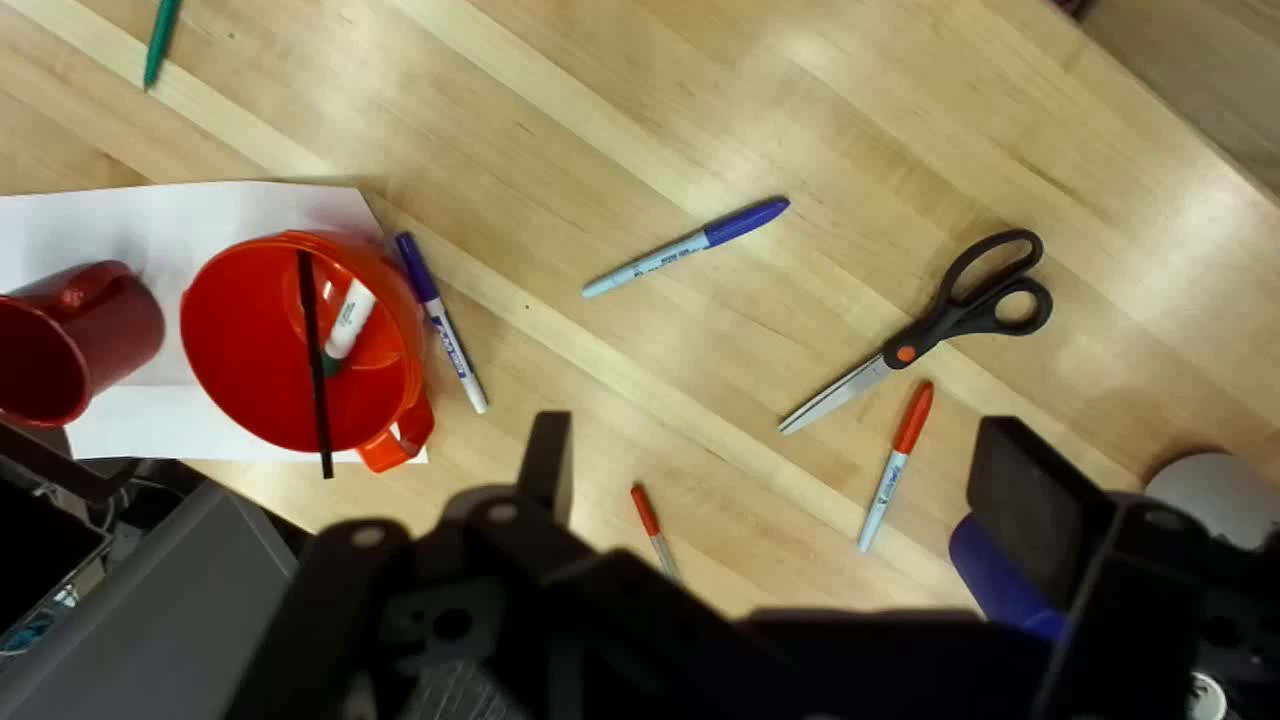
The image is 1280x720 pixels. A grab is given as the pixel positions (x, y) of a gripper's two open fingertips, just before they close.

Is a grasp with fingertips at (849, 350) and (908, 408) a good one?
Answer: No

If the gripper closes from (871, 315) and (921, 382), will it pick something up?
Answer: Yes

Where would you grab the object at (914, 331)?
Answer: [[890, 316], [916, 369]]

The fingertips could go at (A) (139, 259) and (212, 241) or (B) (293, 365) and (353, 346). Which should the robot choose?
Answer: B

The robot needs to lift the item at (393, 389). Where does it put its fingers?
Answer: [[341, 312], [389, 437]]

